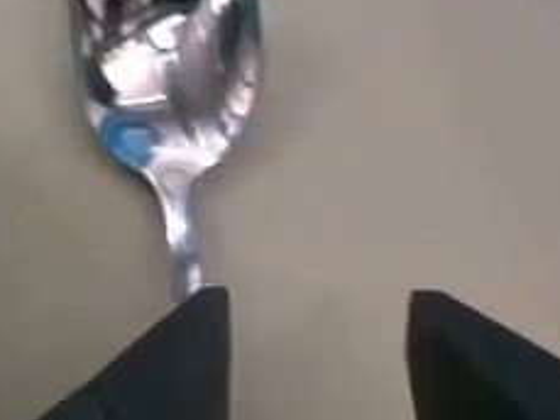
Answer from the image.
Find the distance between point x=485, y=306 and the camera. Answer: 13.9 centimeters.
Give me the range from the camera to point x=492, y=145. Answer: Roughly 14.8 centimeters from the viewpoint.
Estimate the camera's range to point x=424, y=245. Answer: I'd say 13.9 centimeters.
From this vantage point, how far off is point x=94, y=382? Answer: Its depth is about 7.6 centimeters.
